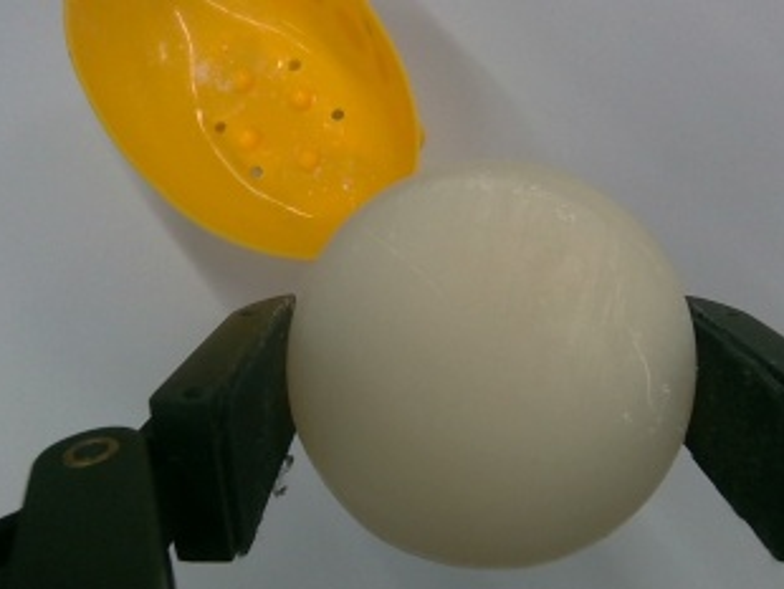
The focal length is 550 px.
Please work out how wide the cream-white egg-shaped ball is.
Just about 63 millimeters.
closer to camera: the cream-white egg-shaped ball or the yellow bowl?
The closer one is the cream-white egg-shaped ball.
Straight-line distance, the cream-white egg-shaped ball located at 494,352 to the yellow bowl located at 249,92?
Looks like 141 millimeters.
